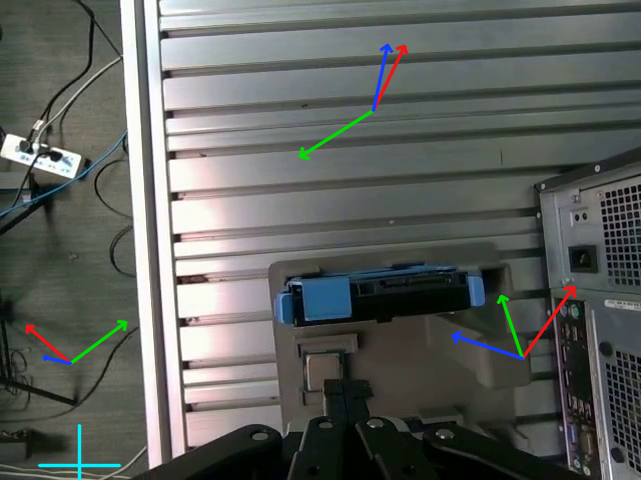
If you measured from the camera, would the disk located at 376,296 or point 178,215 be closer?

The disk located at 376,296

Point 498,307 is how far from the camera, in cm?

37.6 cm

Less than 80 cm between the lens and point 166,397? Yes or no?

Yes

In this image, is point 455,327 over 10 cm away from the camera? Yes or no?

Yes

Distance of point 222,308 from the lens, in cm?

37.6 cm

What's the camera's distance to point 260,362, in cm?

37.5 cm

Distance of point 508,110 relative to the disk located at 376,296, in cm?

28.1 cm

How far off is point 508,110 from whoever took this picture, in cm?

39.1 cm

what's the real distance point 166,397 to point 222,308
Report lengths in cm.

10.0 cm

